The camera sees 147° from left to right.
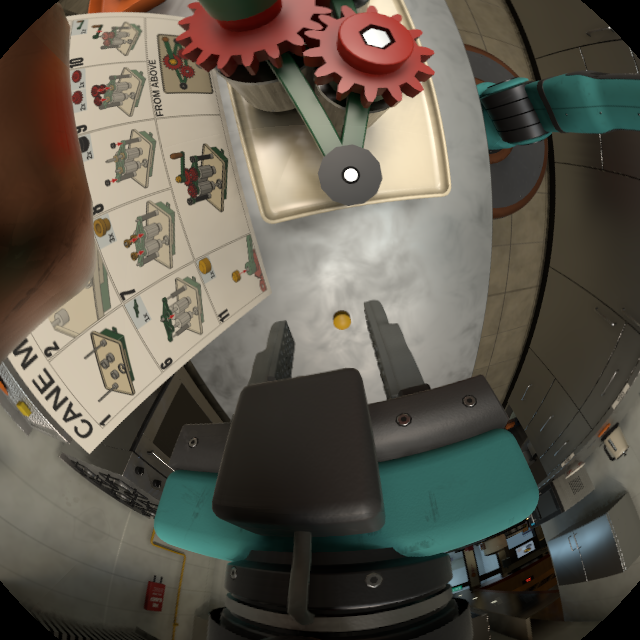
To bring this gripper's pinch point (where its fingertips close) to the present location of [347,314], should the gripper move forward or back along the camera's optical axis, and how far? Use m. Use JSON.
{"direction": "forward", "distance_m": 0.197}

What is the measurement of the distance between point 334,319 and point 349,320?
0.02 metres

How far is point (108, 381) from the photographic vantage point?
0.524 feet

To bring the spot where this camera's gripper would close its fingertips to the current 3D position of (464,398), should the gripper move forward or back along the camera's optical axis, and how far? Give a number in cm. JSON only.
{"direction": "back", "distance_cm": 9.7}

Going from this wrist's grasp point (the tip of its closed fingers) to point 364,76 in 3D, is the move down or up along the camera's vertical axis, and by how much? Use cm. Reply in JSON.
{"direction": "up", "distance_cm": 10.9}

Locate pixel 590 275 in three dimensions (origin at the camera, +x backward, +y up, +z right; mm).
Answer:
(-673, 216, 1311)

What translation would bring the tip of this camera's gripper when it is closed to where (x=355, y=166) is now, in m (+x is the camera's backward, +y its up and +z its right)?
(0.062, 0.072, 0.011)

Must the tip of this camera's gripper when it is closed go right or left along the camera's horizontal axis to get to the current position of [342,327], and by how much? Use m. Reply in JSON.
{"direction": "right", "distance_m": 0.028}

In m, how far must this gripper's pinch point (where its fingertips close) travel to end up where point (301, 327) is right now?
0.22

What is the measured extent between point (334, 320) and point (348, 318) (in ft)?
0.07

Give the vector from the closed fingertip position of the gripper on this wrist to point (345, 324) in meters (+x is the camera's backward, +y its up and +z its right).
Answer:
(-0.196, -0.004, 0.032)

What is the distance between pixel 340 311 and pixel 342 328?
0.03 meters

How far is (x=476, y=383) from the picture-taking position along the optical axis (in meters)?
0.07

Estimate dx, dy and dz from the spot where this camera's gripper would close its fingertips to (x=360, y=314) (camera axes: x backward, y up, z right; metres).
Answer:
(-0.207, 0.010, 0.055)

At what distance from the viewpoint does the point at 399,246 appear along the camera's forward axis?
12.24 inches

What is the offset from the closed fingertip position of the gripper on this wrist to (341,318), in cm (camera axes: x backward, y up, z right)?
(-19.1, 0.4, 2.5)

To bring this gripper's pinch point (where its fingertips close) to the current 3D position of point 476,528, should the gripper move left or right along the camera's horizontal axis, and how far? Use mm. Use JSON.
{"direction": "right", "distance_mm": 29}

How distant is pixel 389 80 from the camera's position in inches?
2.78

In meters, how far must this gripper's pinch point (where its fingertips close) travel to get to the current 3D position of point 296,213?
0.12

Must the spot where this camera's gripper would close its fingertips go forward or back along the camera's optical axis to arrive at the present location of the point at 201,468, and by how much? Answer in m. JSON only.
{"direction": "back", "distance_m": 0.096}
